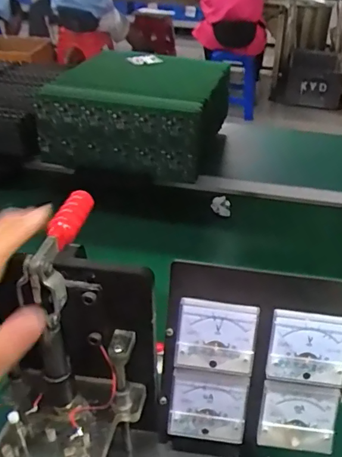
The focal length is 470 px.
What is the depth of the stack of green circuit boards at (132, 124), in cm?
96.2
